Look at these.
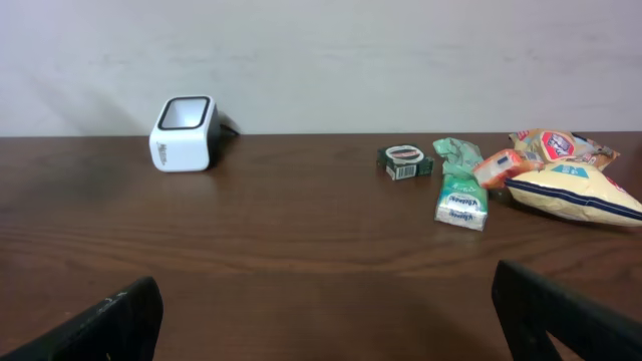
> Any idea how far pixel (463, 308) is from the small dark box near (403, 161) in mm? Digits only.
222
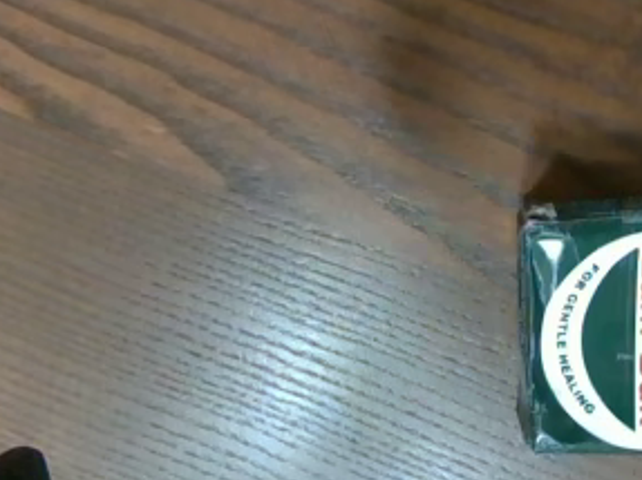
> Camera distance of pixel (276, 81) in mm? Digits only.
201
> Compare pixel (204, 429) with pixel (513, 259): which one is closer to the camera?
pixel (513, 259)
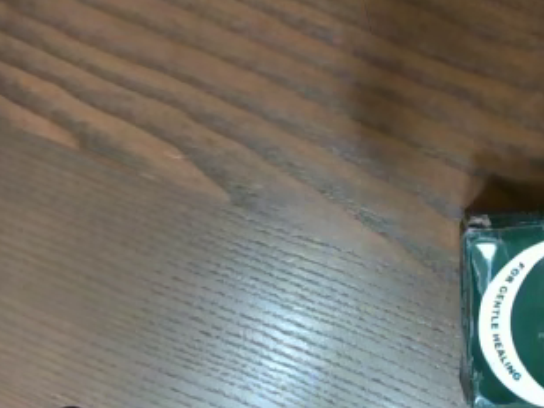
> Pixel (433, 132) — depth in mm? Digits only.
189
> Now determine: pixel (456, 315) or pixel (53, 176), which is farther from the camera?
pixel (53, 176)
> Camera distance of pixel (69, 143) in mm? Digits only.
226
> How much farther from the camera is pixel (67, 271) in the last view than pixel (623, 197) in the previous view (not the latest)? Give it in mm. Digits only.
46
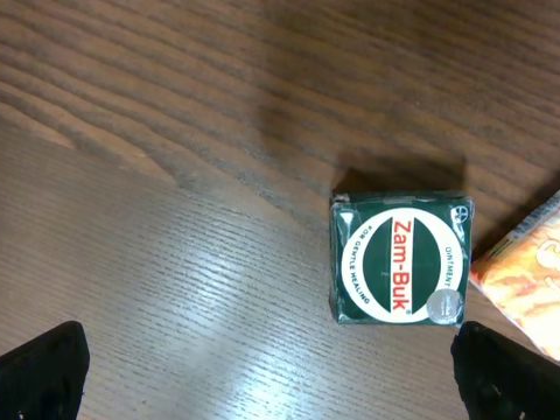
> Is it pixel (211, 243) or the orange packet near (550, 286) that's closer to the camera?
orange packet near (550, 286)
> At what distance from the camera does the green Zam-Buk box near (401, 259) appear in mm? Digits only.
176
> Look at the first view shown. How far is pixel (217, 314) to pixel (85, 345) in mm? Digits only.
243
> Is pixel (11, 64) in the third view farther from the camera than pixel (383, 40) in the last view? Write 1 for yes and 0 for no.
1
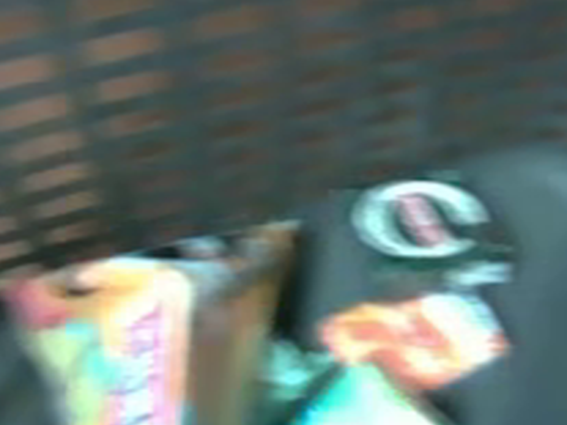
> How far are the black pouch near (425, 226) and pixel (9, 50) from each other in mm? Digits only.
218
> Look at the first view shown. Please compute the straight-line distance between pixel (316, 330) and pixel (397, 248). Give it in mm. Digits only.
127
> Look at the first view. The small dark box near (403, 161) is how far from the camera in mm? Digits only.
457
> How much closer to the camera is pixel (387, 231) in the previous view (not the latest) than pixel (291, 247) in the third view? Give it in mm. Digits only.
34
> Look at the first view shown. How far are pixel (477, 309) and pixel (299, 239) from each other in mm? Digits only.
186
